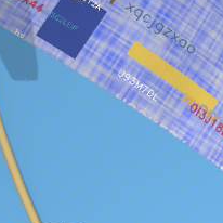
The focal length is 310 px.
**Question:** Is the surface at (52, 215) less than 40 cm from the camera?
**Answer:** Yes.

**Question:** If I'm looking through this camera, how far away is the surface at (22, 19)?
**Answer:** 18.6 cm.

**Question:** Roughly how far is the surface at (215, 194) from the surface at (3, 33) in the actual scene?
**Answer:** 17.2 cm.

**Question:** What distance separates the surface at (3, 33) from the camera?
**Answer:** 18.5 cm.

